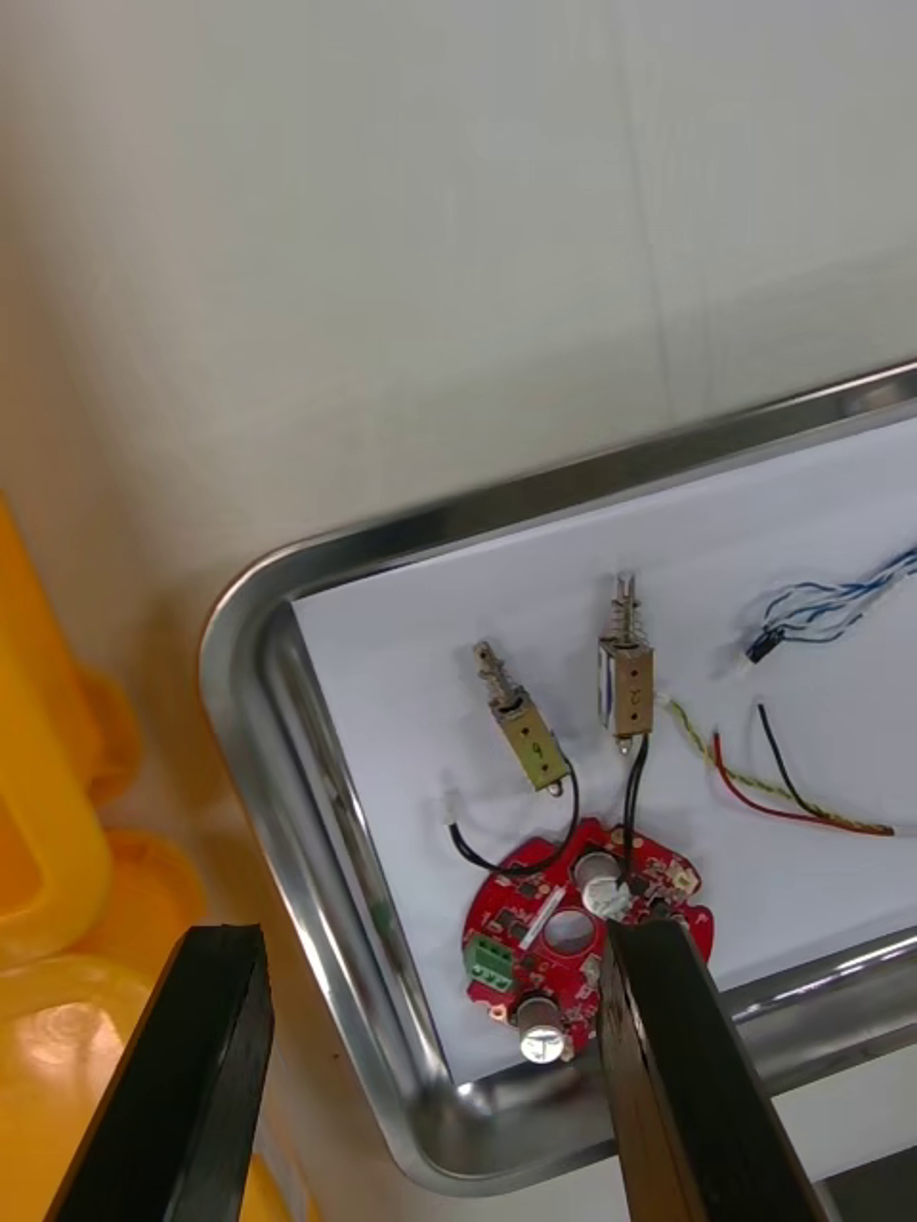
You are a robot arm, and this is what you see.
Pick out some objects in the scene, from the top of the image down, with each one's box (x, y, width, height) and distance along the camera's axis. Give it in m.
metal tray: [201, 363, 716, 832]; 0.282 m
white paper sheet: [296, 420, 621, 661]; 0.240 m
blue white wire bundle: [745, 548, 172, 116]; 0.260 m
small metal solenoid: [598, 575, 55, 179]; 0.238 m
small metal solenoid: [474, 642, 95, 154]; 0.238 m
red circuit board: [462, 817, 252, 239]; 0.268 m

